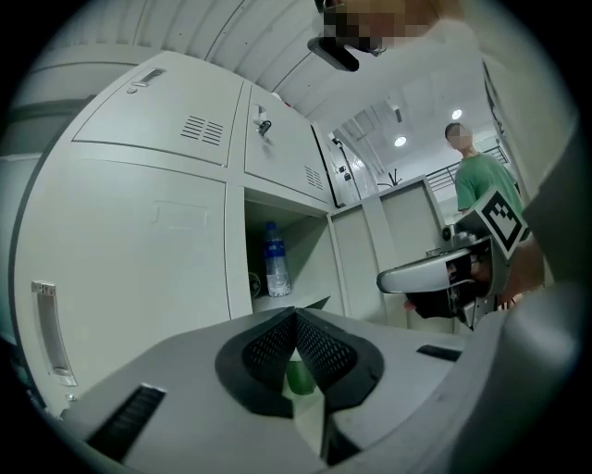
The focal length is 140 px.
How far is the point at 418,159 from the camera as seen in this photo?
3709 millimetres

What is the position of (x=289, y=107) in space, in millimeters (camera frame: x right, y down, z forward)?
(-26, -509, 427)

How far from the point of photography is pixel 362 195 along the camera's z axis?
0.663m

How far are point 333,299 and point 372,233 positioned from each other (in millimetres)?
206

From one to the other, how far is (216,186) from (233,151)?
0.085m

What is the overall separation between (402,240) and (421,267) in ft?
0.664

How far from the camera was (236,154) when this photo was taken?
211mm

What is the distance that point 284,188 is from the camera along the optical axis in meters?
0.273

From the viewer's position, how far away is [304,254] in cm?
45.9

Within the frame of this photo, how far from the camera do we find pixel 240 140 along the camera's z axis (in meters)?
0.225

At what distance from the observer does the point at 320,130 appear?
1.647 feet

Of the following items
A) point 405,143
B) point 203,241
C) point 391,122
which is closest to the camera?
point 203,241

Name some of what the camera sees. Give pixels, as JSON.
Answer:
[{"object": "pale grey locker", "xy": [129, 259]}]

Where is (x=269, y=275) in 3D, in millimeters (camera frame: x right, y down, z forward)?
(-79, 109, 397)

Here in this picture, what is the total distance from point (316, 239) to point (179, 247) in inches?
13.88

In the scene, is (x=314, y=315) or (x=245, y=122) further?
(x=245, y=122)

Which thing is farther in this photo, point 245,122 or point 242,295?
point 245,122

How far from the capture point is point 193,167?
15.5cm
